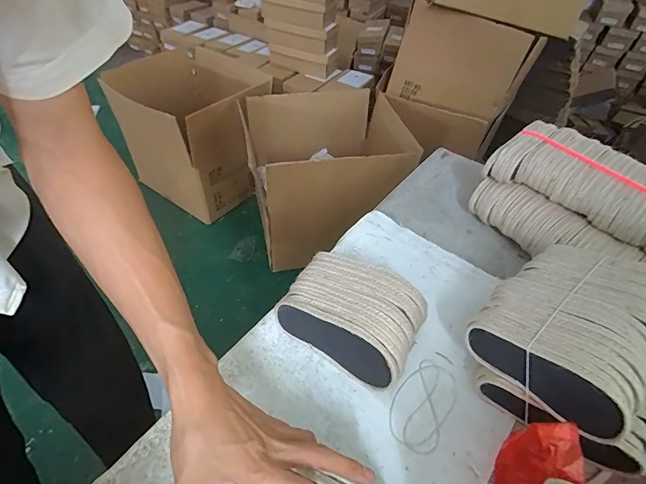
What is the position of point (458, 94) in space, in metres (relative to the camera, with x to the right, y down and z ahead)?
(0.458, -0.501, 1.312)

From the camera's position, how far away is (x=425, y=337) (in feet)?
1.68

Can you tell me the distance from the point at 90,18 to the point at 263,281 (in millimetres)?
1102

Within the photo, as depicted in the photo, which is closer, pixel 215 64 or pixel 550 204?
pixel 550 204

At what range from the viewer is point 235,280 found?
1.34 m

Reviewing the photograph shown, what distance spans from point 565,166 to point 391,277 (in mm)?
319

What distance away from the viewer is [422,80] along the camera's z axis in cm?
136.4

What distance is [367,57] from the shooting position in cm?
180.4

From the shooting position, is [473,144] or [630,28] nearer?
[473,144]

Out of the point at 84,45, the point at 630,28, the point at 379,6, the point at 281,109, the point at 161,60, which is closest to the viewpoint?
the point at 84,45

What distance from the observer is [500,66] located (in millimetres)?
1187

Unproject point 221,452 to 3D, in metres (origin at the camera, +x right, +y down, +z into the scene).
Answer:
(-0.080, 0.167, 0.307)

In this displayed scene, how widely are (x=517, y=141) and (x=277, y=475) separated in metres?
0.57

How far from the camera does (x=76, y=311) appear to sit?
53.8 centimetres

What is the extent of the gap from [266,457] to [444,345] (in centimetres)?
27.7

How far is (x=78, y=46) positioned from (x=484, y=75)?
1.24 m

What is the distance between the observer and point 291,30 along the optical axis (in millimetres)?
1433

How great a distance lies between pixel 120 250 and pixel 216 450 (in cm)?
17.9

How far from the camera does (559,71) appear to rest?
1413mm

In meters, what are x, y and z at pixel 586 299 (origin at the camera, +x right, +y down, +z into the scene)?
(0.278, 0.060, 0.408)

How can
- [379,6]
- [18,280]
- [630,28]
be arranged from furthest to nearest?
[379,6] → [630,28] → [18,280]

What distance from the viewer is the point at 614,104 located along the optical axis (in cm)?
169.3

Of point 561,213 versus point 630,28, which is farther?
point 630,28
